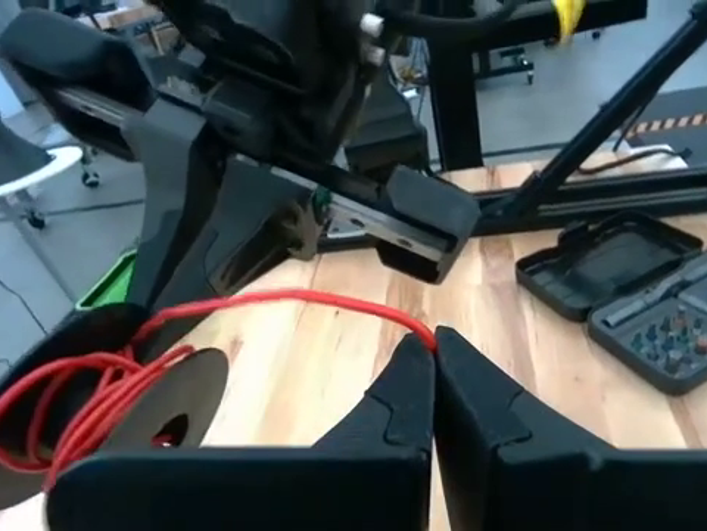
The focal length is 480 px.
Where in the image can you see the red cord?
[405,317]

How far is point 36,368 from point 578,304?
0.39 meters

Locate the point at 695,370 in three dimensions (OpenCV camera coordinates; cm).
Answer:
(24.1, 7.4, 31.5)

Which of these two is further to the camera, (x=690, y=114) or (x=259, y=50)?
(x=690, y=114)

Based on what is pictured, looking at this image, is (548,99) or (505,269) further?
(548,99)

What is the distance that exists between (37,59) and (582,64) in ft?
12.77

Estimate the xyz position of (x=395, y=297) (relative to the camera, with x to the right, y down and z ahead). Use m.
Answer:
(0.045, 0.033, 0.498)

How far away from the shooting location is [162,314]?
0.16m

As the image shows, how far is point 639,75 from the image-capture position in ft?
1.41

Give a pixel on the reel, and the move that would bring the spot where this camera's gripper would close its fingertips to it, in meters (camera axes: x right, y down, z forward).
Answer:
(137, 429), offset (-0.077, 0.024, 0.025)

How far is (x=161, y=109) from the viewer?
178 millimetres

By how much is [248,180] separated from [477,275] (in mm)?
370

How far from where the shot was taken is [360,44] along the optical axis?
0.583ft

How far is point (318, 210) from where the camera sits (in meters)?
0.18

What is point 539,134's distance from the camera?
8.257 ft

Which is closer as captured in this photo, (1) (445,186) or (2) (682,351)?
(1) (445,186)

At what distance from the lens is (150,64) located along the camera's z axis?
19.8 cm

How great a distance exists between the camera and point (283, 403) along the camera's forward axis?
1.363ft

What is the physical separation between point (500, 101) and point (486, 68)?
1.445 feet
